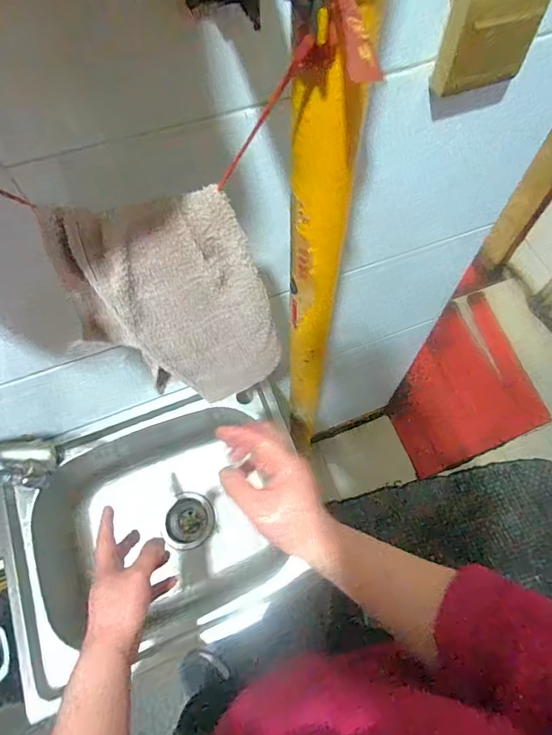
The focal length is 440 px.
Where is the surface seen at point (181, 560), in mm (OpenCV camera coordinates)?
(-184, 377, 887)

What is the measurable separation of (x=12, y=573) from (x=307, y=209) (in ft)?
2.376

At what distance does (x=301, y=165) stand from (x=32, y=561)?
2.438 ft

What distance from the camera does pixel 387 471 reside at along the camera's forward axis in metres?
1.539

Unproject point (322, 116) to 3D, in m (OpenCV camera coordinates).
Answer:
(0.028, -0.152, 0.262)

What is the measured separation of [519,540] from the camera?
1.513 meters

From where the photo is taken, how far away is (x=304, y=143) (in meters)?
0.289

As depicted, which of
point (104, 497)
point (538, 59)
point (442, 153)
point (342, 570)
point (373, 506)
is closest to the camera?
point (342, 570)

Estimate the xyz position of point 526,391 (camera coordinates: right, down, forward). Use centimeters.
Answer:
(94.1, 9.1, 162.2)

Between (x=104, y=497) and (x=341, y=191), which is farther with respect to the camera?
(x=104, y=497)

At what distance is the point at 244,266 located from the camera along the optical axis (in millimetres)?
329

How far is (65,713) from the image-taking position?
40.7 cm

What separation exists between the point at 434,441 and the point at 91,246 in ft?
5.125

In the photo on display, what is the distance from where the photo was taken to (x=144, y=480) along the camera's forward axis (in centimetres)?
91.3

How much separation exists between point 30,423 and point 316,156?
0.645 metres

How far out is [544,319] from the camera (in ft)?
5.694

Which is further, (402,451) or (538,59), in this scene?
(402,451)

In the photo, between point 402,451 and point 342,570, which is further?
point 402,451

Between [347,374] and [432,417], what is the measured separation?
1.777 feet

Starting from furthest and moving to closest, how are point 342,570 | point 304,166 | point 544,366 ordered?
point 544,366, point 342,570, point 304,166

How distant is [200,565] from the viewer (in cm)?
89.5

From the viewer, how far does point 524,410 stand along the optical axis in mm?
1601

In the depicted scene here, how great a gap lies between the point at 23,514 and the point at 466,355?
1.588 m
